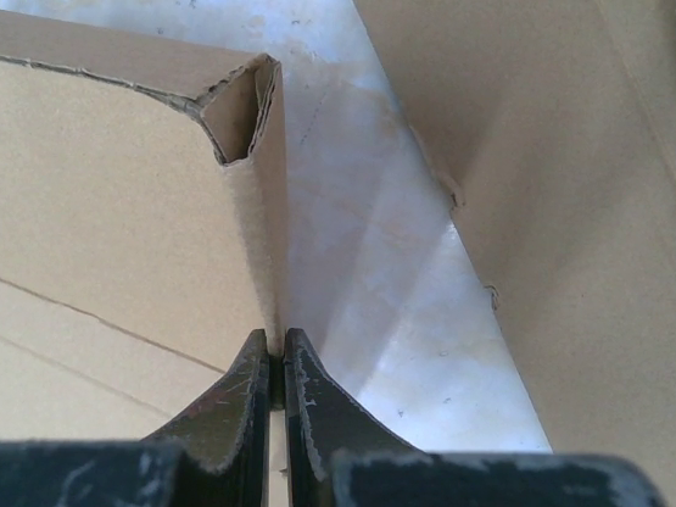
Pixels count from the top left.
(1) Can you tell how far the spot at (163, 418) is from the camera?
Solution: about 219mm
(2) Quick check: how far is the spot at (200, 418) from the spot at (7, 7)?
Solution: about 255mm
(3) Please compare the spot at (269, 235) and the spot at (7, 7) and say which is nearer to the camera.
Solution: the spot at (269, 235)
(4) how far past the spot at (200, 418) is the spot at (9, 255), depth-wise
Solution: about 142mm
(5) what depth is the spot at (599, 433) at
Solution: about 168mm
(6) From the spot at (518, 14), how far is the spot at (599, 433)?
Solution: about 129mm
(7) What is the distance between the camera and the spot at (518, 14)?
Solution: about 159mm
